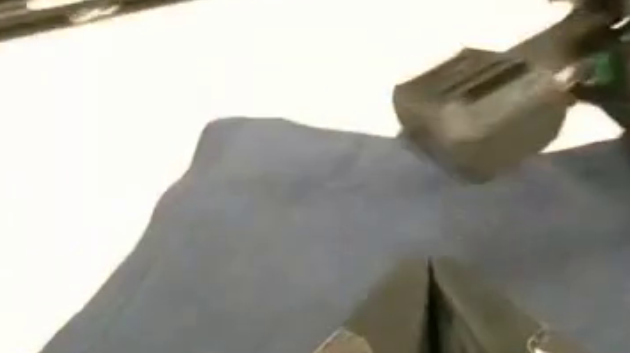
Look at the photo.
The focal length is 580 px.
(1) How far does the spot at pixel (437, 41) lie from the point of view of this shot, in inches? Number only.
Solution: 14.6
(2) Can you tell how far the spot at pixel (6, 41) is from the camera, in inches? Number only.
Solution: 17.4
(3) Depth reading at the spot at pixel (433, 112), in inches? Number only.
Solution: 6.4
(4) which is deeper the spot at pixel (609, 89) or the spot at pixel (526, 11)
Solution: spot at pixel (526, 11)
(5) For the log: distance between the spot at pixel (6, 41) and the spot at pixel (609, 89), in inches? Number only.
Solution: 16.6
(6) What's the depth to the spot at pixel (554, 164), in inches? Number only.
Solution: 10.4
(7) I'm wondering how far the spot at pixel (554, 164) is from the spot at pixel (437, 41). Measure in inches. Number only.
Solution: 5.4
